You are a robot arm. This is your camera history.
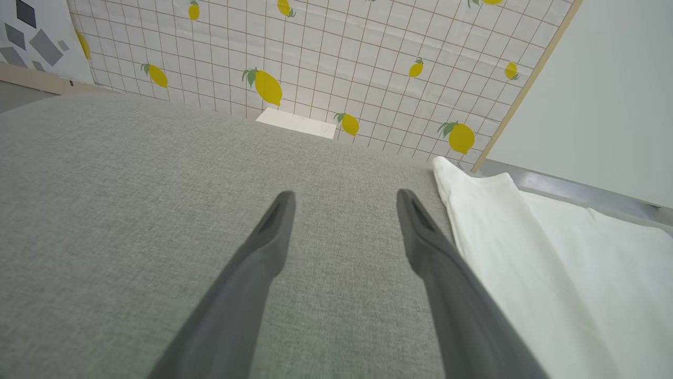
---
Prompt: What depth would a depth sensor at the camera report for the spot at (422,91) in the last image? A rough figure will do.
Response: About 0.67 m.

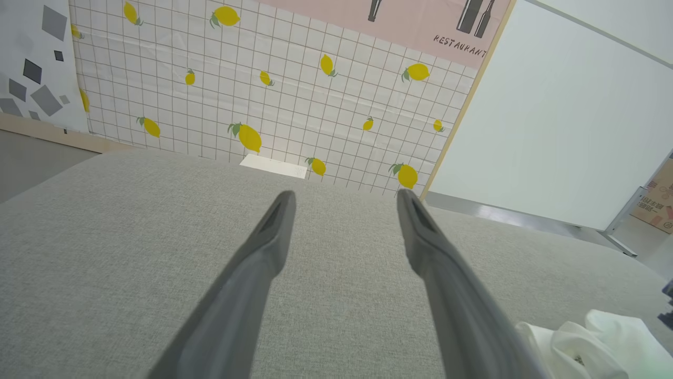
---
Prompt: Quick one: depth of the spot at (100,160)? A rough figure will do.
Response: About 0.35 m.

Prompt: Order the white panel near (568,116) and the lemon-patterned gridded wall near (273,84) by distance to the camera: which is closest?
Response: The lemon-patterned gridded wall.

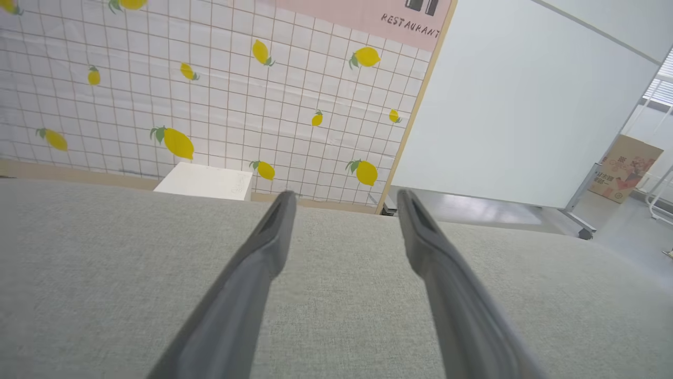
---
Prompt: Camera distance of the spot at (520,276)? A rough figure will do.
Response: About 0.32 m.

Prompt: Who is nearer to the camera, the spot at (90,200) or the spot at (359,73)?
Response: The spot at (90,200).

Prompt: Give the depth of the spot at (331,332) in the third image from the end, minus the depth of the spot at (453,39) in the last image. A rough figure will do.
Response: -0.72 m.

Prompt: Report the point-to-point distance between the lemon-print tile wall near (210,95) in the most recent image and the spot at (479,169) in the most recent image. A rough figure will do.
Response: About 1.07 m.

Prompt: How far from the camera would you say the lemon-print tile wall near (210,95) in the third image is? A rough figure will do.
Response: About 0.68 m.

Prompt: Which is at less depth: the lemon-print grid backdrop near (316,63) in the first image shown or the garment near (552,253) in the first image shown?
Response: The garment.

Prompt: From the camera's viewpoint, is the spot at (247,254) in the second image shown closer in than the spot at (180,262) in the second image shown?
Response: Yes.

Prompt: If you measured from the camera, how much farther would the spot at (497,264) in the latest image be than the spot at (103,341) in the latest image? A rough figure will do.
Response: About 0.17 m.

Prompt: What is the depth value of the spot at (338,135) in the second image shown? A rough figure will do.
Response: About 0.86 m.

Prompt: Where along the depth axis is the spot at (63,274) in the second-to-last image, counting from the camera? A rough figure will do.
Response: About 0.19 m.

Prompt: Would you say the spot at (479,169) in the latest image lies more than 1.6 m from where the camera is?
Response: No.

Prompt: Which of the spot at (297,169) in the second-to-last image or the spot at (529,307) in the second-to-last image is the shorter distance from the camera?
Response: The spot at (529,307) in the second-to-last image.

